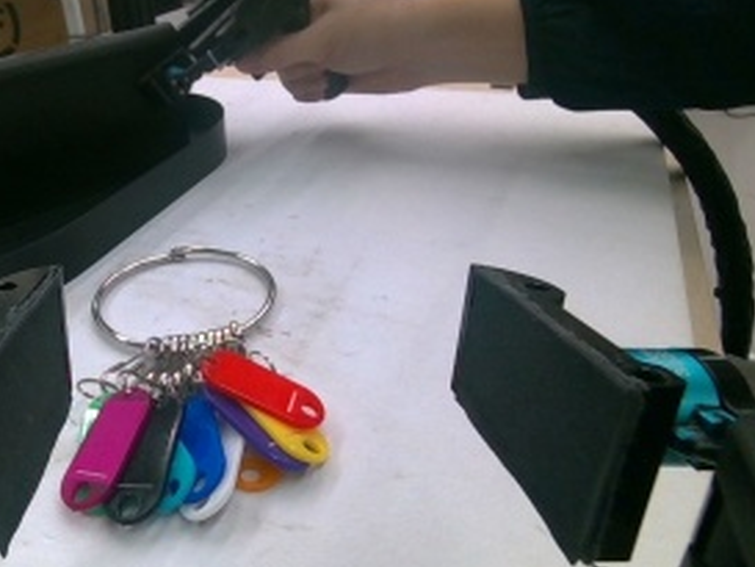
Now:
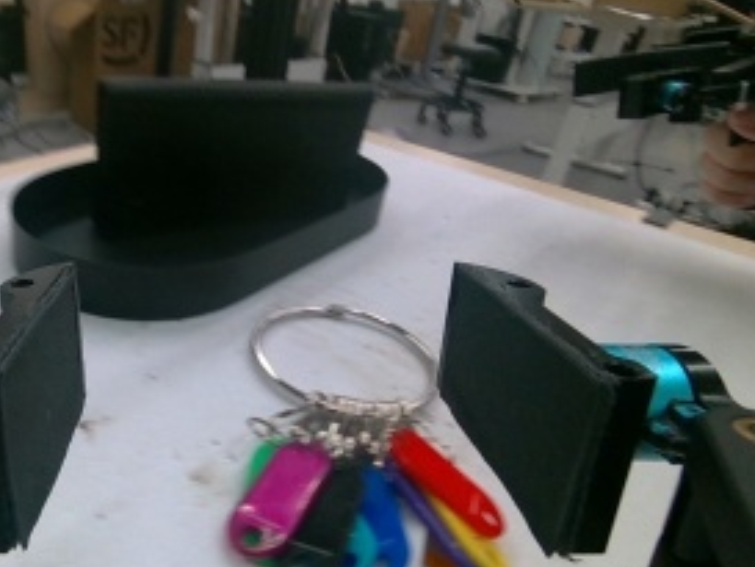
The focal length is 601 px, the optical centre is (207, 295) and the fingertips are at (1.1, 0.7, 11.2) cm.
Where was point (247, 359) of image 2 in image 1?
[91, 323]
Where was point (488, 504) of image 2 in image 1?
[307, 398]
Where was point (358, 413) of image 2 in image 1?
[190, 347]
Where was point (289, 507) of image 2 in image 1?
[113, 455]
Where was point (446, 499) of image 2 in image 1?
[264, 405]
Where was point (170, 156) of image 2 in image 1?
out of view
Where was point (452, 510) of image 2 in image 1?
[269, 413]
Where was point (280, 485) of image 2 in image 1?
[105, 436]
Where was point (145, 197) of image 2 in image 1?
out of view
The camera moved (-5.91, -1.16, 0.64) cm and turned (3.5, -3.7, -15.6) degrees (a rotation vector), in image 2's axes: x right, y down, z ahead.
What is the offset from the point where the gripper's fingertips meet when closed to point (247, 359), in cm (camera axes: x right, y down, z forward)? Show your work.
Same point in image 1: (91, 323)
Lens distortion: small
Without the rotation = (91, 323) rotated by (-3.5, 3.7, 15.6) degrees = (122, 332)
Parallax in x = 122 - 247 = -125 px
Pixels from centre = 122 - 207 = -85 px
Depth = (focal length * move right - pixels from centre * move ahead) / parallax = (601 * (-5.91) - (-85) * 0.64) / (-125) = (-3551.91 - (-54.4)) / (-125) = -3497.51 / (-125) = 28.0 cm
Right of the camera = (x - centre x) * depth / focal length = (247 - 207) * 28.0 / 601 = 1.9 cm
Down from the camera = (y - centre y) * depth / focal length = (359 - 295) * 28.0 / 601 = 3.0 cm
From the fingertips = (right, down, depth) - fingertips = (1.9, 3.0, 28.0) - (1.1, 0.7, 11.2) = (0.8, 2.3, 16.8) cm
Between the fingers? no
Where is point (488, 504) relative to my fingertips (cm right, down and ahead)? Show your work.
Same point in image 1: (307, 398)
Lens distortion: small
Without the rotation = (307, 398) rotated by (-3.5, 3.7, 15.6) degrees = (311, 466)
Parallax in x = 311 - 488 = -177 px
Pixels from centre = 311 - 207 = 104 px
Depth = (focal length * move right - pixels from centre * move ahead) / parallax = (601 * (-5.91) - 104 * 0.64) / (-177) = (-3551.91 - 66.56) / (-177) = -3618.47 / (-177) = 20.4 cm
Right of the camera = (x - centre x) * depth / focal length = (488 - 207) * 20.4 / 601 = 9.5 cm
Down from the camera = (y - centre y) * depth / focal length = (504 - 295) * 20.4 / 601 = 7.1 cm
From the fingertips = (right, down, depth) - fingertips = (9.5, 7.1, 20.4) - (1.1, 0.7, 11.2) = (8.4, 6.4, 9.2) cm
Between the fingers? no
